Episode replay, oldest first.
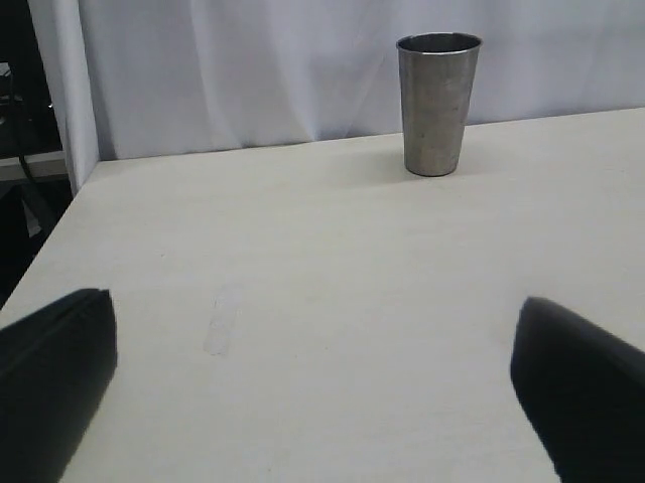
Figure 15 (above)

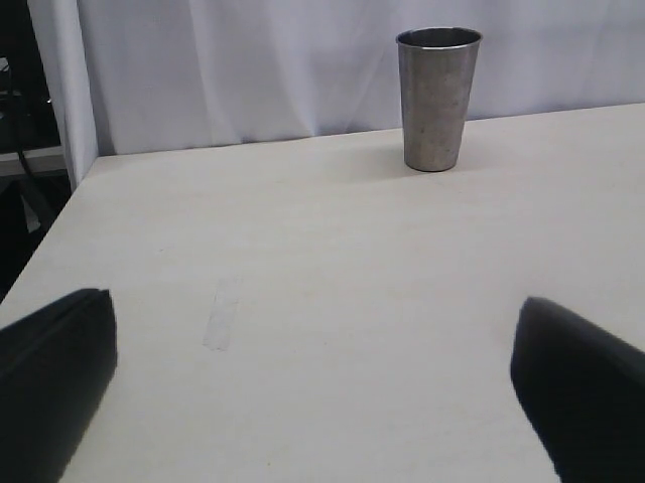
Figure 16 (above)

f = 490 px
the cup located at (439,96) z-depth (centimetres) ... 51
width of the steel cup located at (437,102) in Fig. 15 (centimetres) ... 7
